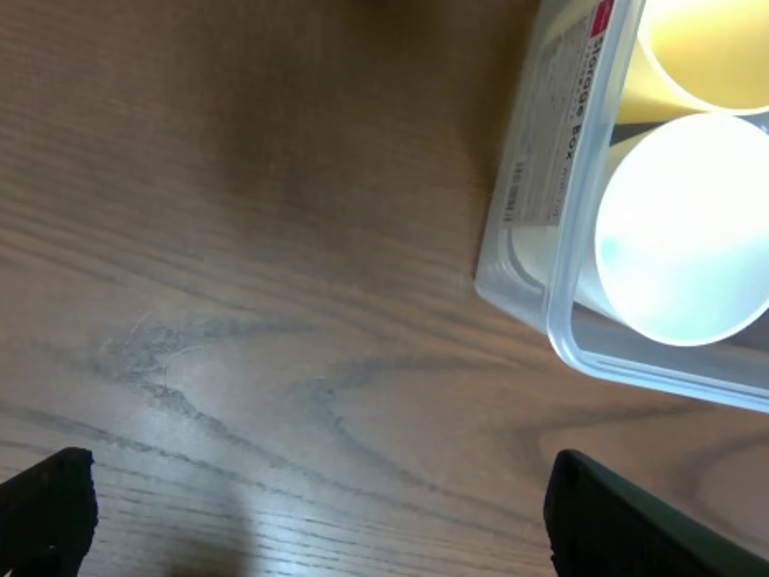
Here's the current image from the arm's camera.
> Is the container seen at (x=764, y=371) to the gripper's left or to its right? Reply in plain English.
Right, judging by the image.
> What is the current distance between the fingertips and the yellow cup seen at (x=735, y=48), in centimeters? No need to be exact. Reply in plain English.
Around 22cm, I'd say.
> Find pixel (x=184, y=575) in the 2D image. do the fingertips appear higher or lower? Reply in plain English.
In the 2D image, the fingertips appear higher than pixel (x=184, y=575).
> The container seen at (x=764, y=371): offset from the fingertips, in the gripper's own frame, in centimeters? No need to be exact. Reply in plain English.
In the end effector's own frame, reaching the container seen at (x=764, y=371) takes a move of 25cm to the right, 9cm down and 17cm forward.
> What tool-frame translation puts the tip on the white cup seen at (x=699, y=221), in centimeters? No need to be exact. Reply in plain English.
You'd move 13cm to the right, 1cm up and 11cm forward.
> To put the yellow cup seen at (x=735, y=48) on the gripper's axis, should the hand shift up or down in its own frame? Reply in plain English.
For pointing at the yellow cup seen at (x=735, y=48), the required vertical shift in the end effector's frame is up.
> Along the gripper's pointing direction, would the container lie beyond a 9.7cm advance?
yes
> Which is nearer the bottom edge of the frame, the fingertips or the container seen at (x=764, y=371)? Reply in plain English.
The fingertips are nearer the bottom of the frame than the container seen at (x=764, y=371).
